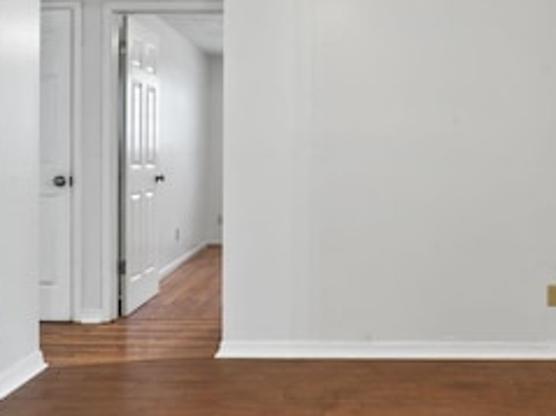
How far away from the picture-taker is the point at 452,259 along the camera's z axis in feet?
12.2

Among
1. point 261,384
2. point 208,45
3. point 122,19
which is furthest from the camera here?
point 208,45

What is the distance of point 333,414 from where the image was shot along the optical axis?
9.79 ft

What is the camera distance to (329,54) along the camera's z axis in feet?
12.2

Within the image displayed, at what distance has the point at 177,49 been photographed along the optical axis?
6632 millimetres

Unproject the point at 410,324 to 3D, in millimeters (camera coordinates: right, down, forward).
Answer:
(711, 609, 3758)

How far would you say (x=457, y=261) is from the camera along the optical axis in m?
3.72

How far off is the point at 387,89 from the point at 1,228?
197 centimetres

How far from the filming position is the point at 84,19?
458 cm

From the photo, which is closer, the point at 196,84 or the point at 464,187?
the point at 464,187

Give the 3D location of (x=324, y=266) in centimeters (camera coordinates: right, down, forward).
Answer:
(26, 30, 377)

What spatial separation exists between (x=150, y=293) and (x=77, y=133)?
4.62ft

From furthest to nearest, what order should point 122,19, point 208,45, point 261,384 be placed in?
point 208,45
point 122,19
point 261,384

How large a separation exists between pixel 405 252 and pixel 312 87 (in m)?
1.00

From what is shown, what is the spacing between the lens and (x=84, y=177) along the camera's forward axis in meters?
4.65

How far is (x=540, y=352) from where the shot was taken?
369 centimetres

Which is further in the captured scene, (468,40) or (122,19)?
(122,19)

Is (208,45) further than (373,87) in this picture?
Yes

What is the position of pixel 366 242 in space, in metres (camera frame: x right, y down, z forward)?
(0.48, 0.18, 3.75)

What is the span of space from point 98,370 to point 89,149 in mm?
1545

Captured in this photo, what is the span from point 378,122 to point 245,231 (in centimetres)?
90

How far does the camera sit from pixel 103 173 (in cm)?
463

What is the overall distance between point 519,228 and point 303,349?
1.31 metres
